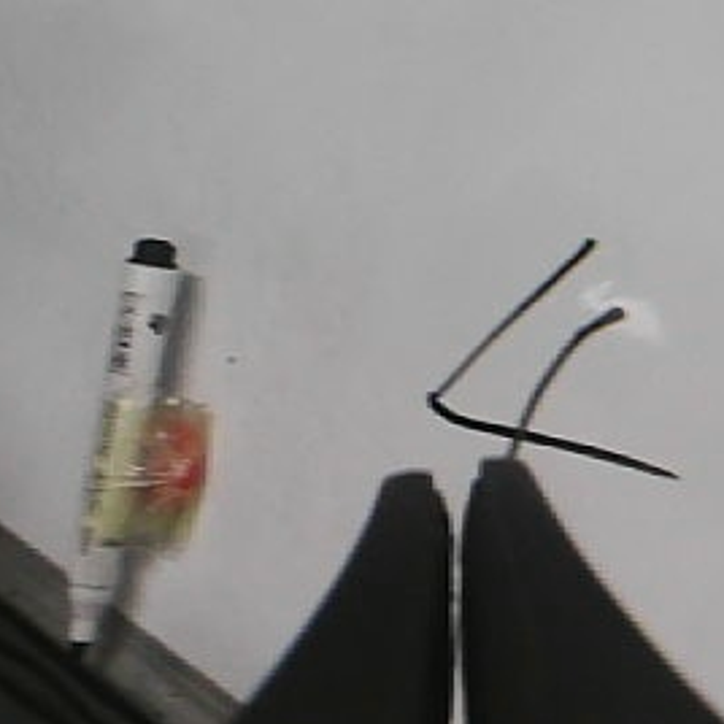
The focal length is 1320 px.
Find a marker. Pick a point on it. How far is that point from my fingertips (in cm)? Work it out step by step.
Where the fingertips would meet: pixel (467, 568), depth ≈ 11.7 cm
Marker: pixel (152, 290), depth ≈ 40.3 cm
Forward = object depth - fingertip depth = 40.3 - 11.7 = 28.6 cm
Right of the fingertips ≈ -9.4 cm
Down from the fingertips ≈ -0.7 cm
Straight-line distance = √(forward² + right² + down²) = √(28.6² + (-9.4)² + (-0.7)²) = 30.1 cm
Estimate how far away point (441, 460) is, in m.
0.356
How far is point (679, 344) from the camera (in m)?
0.317
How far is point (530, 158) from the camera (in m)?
0.352
